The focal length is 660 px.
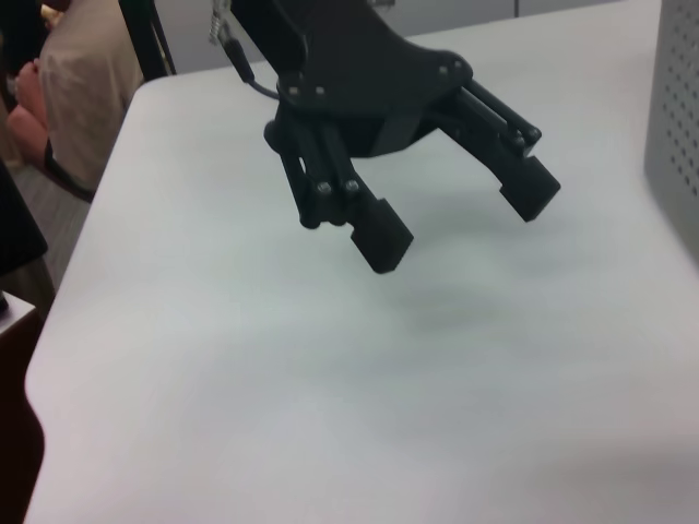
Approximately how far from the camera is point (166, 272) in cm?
38.9

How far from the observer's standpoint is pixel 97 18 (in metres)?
1.132

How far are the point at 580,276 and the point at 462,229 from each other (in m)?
0.074

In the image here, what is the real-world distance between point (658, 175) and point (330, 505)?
24.6 cm

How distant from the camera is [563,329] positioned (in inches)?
12.31

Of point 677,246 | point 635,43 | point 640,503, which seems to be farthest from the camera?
point 635,43

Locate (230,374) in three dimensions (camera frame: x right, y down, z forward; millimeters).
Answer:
(-60, 53, 318)

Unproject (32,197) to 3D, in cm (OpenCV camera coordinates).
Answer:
(-97.3, -20.5, 200.9)

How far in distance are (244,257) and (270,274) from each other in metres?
0.026

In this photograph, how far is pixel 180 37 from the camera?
2.483 feet

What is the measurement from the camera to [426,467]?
0.868ft

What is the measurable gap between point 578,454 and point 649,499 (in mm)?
29

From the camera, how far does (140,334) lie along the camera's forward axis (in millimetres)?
350

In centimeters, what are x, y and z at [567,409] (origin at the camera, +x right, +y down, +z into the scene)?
(8.8, 6.0, 27.8)

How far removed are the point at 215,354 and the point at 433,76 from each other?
170 mm

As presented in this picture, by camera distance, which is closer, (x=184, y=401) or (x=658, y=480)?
(x=658, y=480)

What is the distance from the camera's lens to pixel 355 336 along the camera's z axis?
0.327 meters

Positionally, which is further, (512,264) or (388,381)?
(512,264)

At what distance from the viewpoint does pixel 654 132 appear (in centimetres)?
35.7

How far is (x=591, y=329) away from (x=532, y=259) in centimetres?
5.7

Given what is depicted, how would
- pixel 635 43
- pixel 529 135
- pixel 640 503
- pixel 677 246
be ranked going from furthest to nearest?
1. pixel 635 43
2. pixel 677 246
3. pixel 529 135
4. pixel 640 503

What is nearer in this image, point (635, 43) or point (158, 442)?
point (158, 442)

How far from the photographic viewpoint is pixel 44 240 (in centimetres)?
64.4
